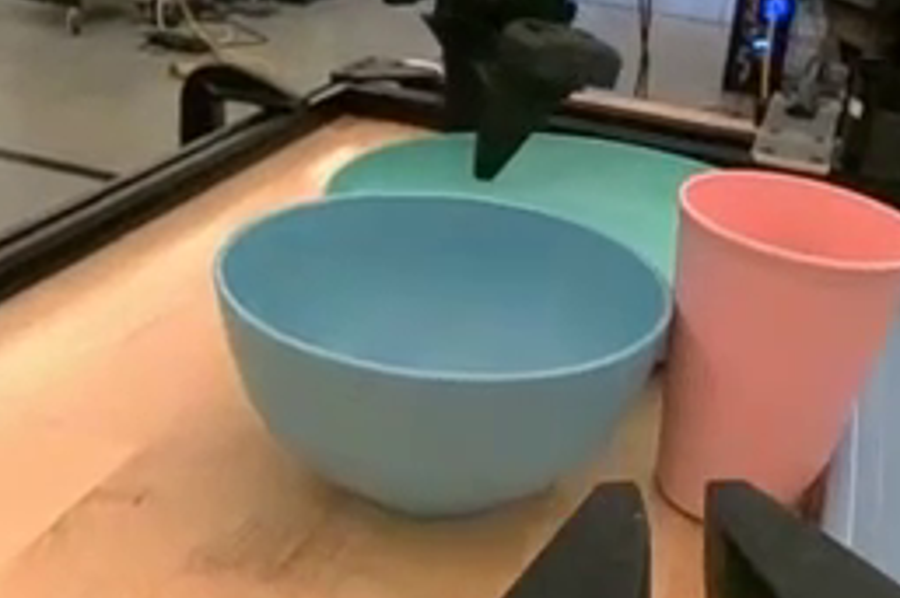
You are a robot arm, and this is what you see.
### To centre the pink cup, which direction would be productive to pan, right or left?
Right.

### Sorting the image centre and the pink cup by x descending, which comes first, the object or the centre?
The object.

